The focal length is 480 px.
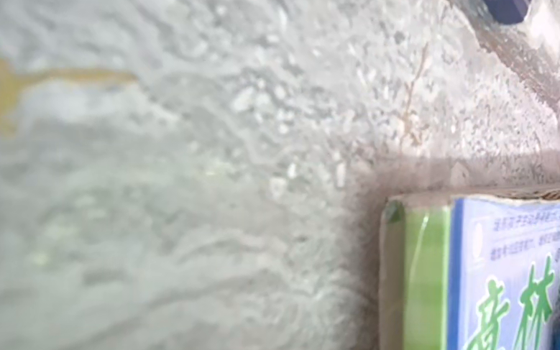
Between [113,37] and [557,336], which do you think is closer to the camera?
[113,37]

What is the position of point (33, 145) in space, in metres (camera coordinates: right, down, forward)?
(-0.021, -0.002, 0.053)

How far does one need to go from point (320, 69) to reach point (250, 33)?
0.014 metres

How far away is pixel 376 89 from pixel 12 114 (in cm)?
5.4

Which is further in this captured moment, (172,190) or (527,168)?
(527,168)

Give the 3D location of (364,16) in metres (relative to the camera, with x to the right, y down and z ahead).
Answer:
(0.015, -0.026, 0.084)

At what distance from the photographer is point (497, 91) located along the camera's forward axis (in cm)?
12.6

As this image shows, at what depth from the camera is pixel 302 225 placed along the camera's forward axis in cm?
7.6

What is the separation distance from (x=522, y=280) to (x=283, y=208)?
0.069 meters

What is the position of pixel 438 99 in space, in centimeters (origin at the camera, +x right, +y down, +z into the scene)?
(3.5, -1.6, 10.3)

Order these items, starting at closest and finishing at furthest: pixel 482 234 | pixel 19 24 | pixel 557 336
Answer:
1. pixel 19 24
2. pixel 482 234
3. pixel 557 336

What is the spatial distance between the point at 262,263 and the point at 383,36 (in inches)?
1.75

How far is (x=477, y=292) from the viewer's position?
89 millimetres

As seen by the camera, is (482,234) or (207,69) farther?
(482,234)

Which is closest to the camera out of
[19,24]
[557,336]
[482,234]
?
[19,24]

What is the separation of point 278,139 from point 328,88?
0.042ft

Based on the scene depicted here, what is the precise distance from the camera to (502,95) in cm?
12.8

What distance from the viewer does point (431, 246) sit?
0.074 meters

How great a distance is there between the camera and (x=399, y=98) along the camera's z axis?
0.093 m

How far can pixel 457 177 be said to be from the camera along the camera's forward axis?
0.111 metres

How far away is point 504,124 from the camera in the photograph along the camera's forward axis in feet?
0.428

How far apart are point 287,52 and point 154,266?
0.033 m

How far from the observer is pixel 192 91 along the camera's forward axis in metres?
0.063
